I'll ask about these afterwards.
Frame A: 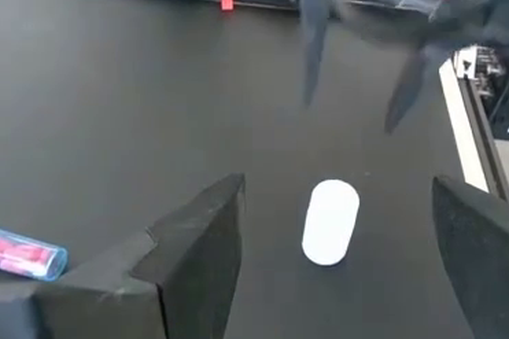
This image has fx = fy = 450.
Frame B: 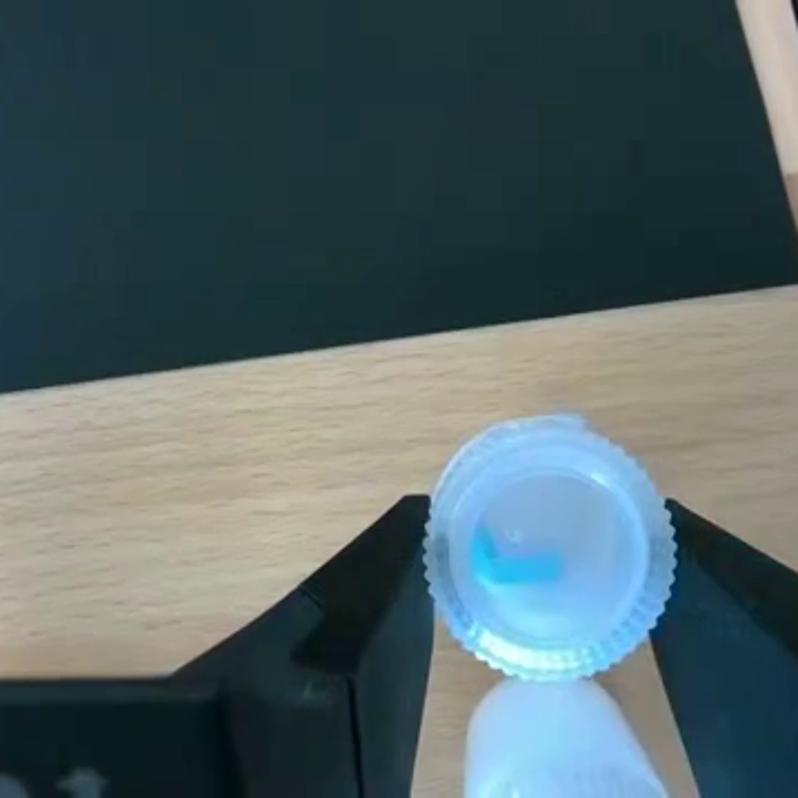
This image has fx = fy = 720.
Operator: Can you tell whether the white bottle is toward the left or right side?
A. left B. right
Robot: B
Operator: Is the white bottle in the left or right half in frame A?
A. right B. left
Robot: A
